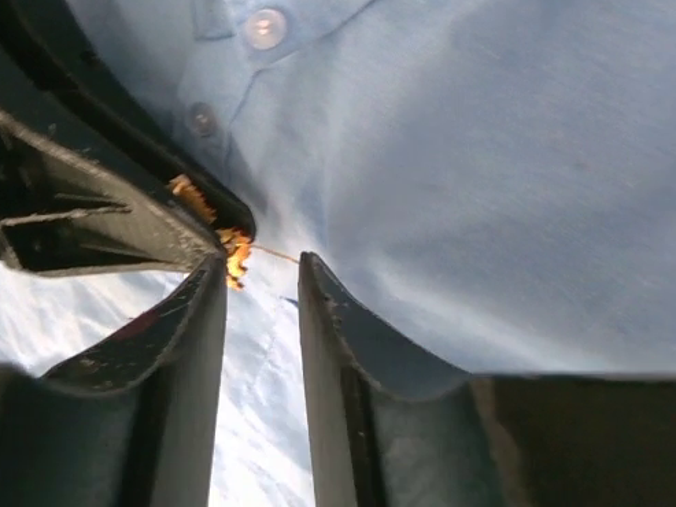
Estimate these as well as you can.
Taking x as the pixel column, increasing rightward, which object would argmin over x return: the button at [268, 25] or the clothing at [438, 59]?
The button.
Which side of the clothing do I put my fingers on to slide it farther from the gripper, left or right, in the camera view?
Left.
